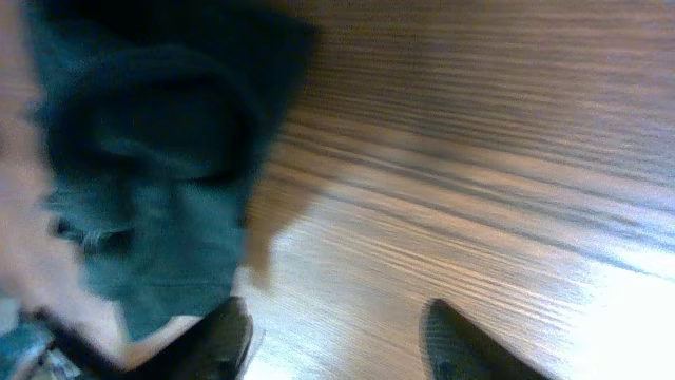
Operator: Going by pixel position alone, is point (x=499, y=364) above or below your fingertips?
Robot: below
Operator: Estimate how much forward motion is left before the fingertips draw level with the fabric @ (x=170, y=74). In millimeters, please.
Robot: 48
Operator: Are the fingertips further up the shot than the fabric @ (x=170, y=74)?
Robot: no
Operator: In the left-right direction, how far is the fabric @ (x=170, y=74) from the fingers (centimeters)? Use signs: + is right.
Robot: -5.5
